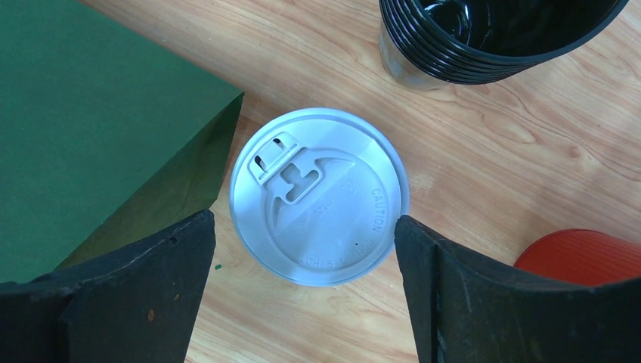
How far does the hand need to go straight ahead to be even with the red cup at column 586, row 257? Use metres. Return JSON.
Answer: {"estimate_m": 0.014}
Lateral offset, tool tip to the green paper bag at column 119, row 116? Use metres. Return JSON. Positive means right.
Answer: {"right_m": -0.083}
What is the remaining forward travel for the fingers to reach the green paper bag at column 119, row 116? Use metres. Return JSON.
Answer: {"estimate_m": 0.032}
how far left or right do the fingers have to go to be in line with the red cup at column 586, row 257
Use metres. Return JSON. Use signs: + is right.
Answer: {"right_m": 0.181}
